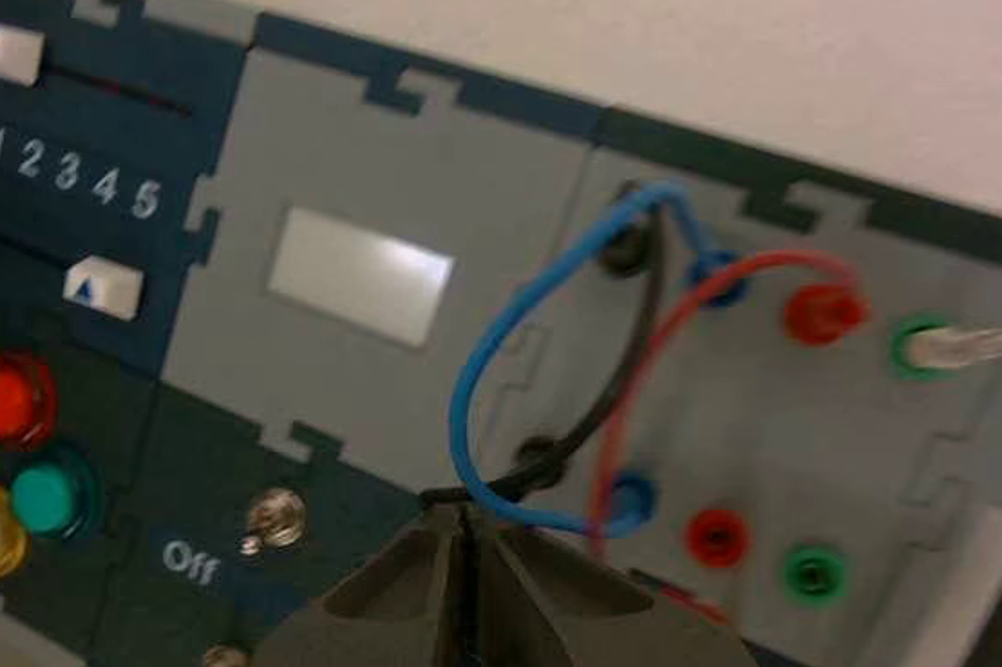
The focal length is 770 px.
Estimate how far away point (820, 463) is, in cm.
17.9
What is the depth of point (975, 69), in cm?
24.0
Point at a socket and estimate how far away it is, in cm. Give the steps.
Pixel: (718, 535)
Edge pixels: (684, 538), (749, 538)
Apparent size = 749 − 684 = 65 px
True size ≈ 1.5 cm
Distance from the camera = focal length × true size / apparent size = 770 × 1.5 / 65 = 17.8 cm
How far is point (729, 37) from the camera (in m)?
0.26
